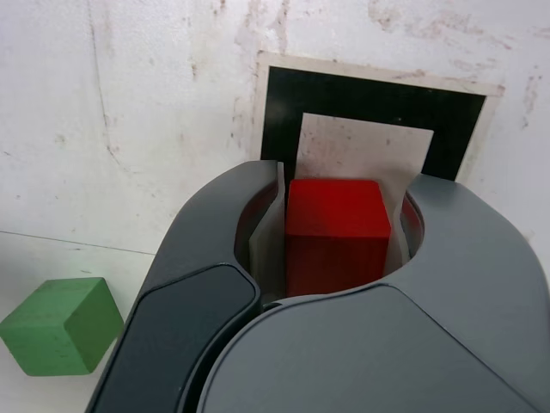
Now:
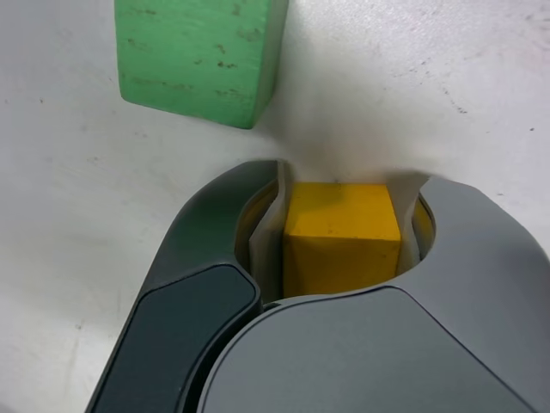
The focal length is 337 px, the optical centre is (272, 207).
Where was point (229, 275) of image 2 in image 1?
on the gripper
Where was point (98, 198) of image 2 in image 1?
[72, 391]
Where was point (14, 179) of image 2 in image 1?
[22, 393]
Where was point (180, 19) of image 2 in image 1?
[50, 349]
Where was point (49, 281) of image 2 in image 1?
out of view
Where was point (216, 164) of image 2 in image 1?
hidden
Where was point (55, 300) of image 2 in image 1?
out of view
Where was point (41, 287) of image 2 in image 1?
out of view
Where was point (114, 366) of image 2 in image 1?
on the gripper
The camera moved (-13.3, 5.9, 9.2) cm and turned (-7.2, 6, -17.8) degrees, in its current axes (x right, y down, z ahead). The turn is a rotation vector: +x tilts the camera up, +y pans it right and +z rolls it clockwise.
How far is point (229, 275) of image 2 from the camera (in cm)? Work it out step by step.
In image 1: it moves with the camera, so can't triangulate
Estimated depth: about 7.4 cm
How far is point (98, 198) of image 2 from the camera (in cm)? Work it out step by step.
In image 1: (72, 391)
Lens distortion: small
Corrected for the turn = (72, 391) rotated by (7.2, -6, 17.8) degrees = (-10, 276)
Disparity in x = -10 - 98 = -108 px
Pixels from centre = -10 - 272 = -282 px
Depth = (focal length * move right - pixels from centre * move ahead) / disparity = (337 * (-13.3) - (-282) * 9.2) / (-108) = (-4482.1 - (-2594.4)) / (-108) = -1887.7 / (-108) = 17.5 cm
